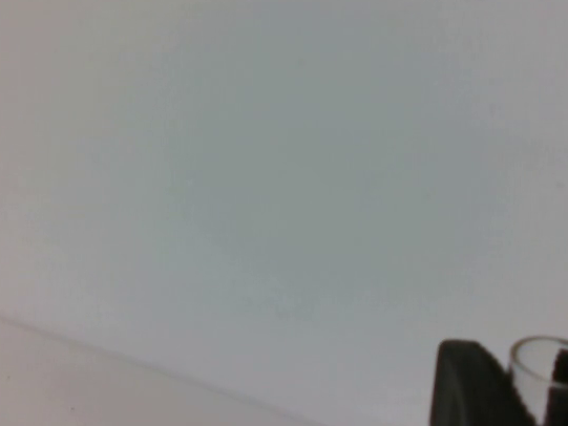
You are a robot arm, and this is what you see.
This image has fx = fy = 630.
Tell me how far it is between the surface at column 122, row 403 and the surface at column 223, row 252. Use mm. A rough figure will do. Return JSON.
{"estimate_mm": 128}
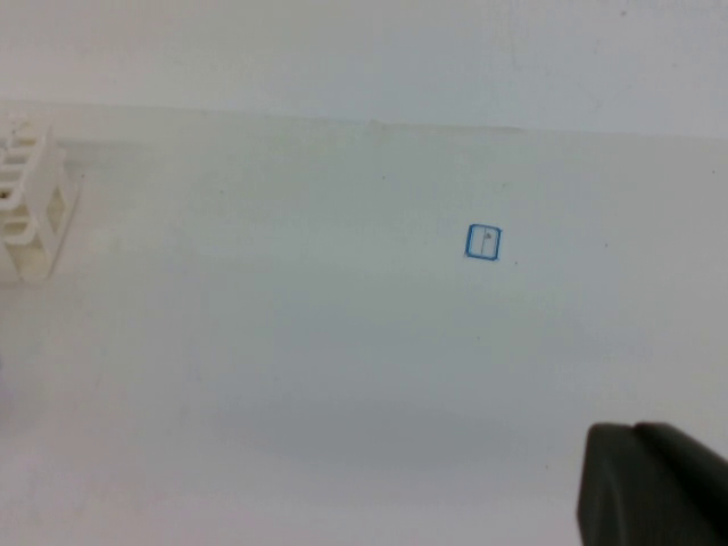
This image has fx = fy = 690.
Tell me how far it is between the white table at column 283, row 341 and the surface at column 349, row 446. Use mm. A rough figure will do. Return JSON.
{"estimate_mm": 89}
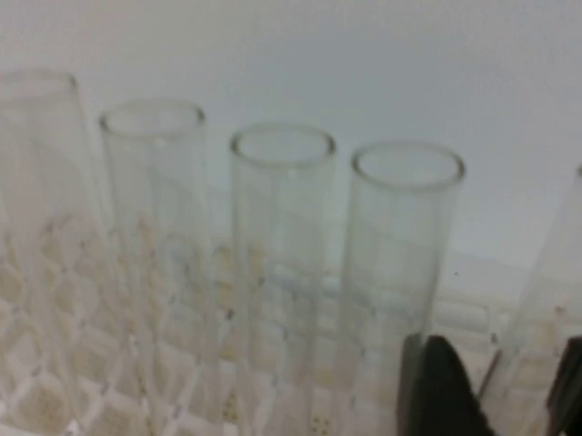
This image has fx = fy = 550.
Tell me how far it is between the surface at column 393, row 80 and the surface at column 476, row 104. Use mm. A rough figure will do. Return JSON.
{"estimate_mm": 49}
